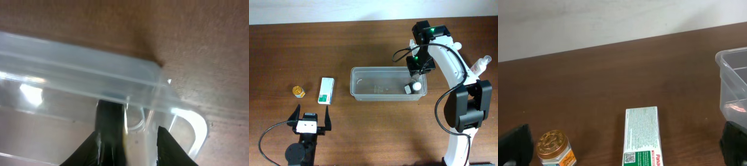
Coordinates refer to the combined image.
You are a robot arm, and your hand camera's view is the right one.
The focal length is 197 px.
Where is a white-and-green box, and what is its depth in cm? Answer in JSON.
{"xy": [641, 135], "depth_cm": 26.8}
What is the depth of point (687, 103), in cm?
34.9
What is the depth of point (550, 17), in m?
0.58
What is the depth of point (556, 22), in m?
0.59
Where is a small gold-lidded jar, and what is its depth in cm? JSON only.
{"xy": [554, 149], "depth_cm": 23.9}
